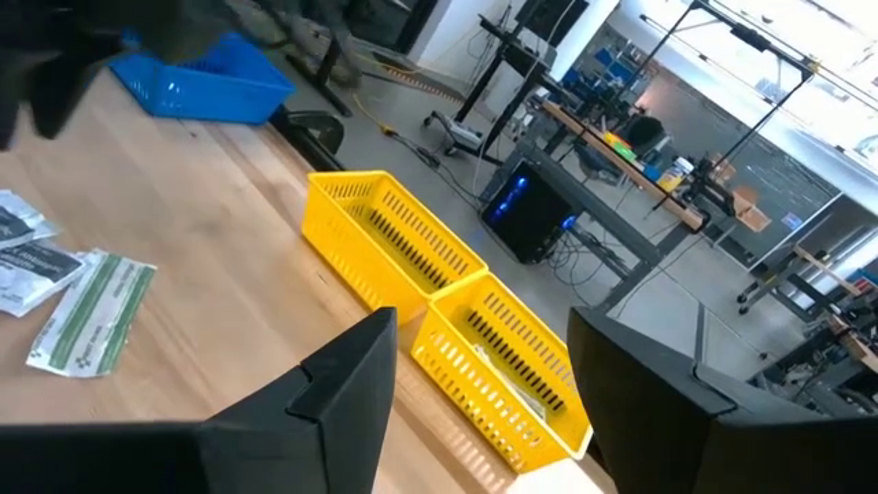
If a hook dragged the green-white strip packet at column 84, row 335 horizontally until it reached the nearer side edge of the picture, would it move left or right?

left

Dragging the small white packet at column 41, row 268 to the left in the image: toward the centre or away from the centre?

away from the centre

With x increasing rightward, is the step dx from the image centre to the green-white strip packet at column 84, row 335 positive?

no

